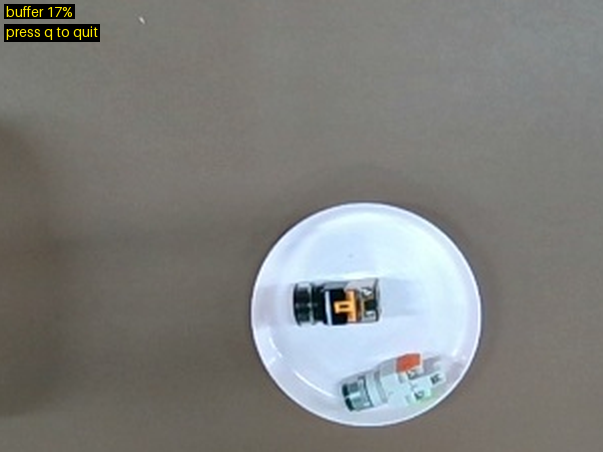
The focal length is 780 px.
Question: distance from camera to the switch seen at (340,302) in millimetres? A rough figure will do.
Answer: 626

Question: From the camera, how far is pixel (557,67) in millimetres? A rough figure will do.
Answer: 590

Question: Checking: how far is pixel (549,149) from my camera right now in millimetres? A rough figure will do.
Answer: 600

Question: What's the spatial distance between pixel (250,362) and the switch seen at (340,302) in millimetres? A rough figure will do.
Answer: 99

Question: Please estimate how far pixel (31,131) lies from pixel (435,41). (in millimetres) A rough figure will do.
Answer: 333

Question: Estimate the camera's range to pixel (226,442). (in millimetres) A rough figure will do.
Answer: 676

